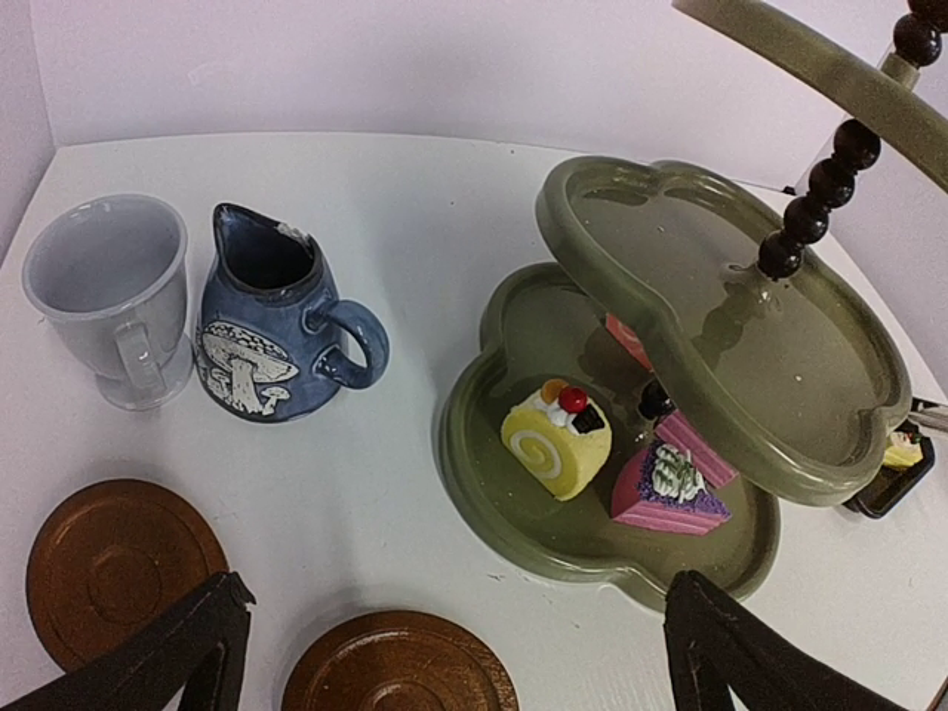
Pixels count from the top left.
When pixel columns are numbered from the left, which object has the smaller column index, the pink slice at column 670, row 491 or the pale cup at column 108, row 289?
the pale cup
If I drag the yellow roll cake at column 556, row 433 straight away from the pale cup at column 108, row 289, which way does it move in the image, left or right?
right
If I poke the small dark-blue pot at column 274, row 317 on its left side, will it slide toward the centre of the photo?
yes
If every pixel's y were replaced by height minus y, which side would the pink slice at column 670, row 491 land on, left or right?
right
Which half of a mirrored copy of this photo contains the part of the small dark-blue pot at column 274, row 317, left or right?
right
